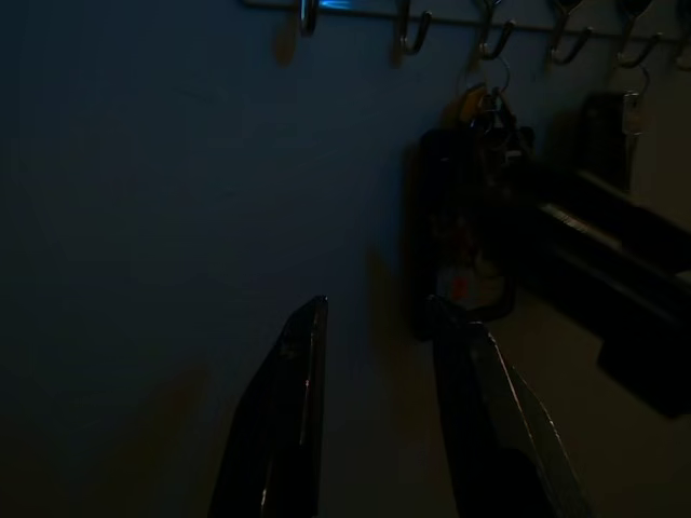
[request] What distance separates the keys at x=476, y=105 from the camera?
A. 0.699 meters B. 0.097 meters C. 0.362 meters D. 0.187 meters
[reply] D
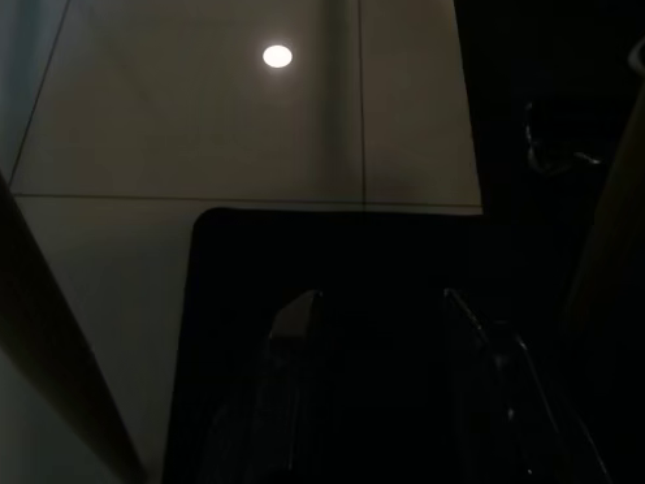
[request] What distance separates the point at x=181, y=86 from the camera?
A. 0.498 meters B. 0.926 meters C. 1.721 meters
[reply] B
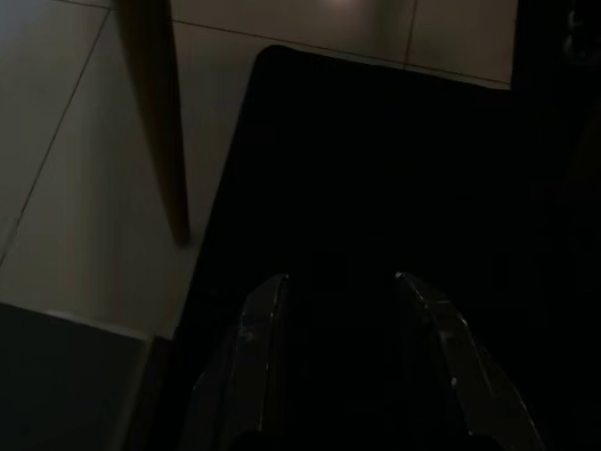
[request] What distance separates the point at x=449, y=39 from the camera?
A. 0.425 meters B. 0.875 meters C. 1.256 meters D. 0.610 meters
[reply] B
